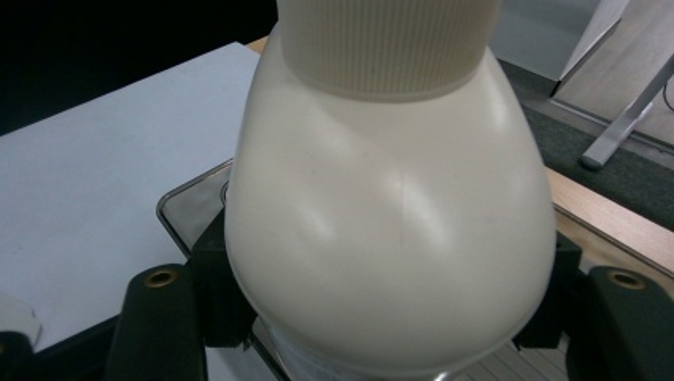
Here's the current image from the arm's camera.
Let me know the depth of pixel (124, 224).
0.265m
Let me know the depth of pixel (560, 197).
0.298m
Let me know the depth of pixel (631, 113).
1.252m
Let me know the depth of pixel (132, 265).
0.242m
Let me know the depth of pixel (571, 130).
1.276m
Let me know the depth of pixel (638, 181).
1.106m
